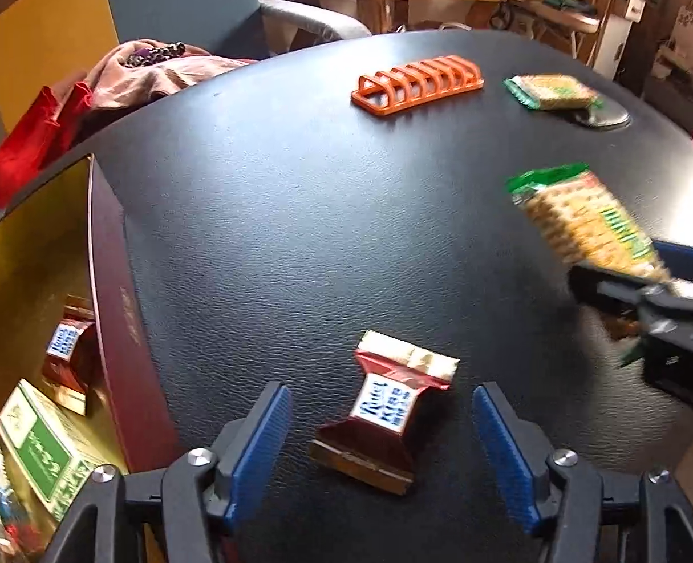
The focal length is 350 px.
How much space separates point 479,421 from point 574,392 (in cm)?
7.1

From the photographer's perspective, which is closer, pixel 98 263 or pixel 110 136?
pixel 98 263

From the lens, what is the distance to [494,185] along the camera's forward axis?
0.714ft

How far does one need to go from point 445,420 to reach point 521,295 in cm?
7.9

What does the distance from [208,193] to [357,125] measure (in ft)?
0.423

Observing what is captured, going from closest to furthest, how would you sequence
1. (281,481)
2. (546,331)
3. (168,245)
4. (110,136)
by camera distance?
(281,481) → (546,331) → (168,245) → (110,136)

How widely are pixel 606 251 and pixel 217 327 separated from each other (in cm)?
19.0

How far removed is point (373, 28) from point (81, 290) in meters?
0.876

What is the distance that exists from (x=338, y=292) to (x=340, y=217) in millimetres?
53

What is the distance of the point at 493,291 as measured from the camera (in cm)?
17.1

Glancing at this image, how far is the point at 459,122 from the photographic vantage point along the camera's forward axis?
266 millimetres

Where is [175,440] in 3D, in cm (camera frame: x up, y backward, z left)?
(-6.9, -13.1, 7.7)

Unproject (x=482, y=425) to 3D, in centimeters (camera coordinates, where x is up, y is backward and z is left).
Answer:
(-4.7, -10.2, -4.4)

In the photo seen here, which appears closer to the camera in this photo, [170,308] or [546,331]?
[546,331]

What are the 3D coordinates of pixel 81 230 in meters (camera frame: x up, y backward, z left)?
(0.041, -0.214, 0.208)

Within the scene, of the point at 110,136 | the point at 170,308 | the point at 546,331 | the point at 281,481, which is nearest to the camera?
the point at 281,481

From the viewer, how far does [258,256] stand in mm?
194

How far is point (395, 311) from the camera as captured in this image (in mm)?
168

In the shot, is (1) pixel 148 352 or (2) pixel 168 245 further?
(2) pixel 168 245

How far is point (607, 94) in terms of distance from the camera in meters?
0.340

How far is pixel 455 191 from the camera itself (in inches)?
8.47

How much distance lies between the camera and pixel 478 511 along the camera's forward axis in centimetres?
11.2

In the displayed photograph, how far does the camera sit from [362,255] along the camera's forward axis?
0.619ft
